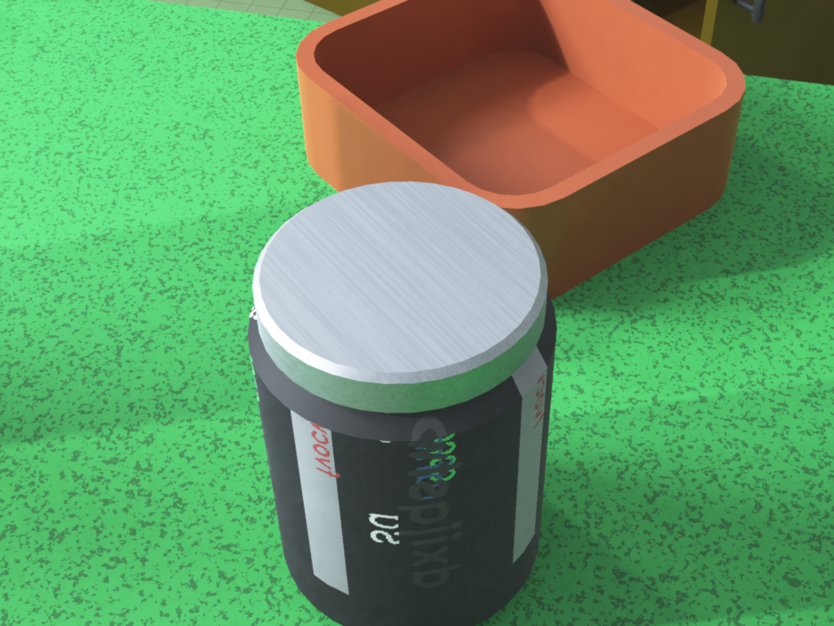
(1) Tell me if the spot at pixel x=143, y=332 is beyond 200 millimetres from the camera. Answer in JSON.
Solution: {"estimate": true}
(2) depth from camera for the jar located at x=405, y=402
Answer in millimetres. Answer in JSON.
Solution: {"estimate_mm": 309}
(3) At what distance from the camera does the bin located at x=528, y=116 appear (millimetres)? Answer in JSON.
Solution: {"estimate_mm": 584}
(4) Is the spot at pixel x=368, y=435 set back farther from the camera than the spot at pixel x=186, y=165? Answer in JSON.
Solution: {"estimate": false}
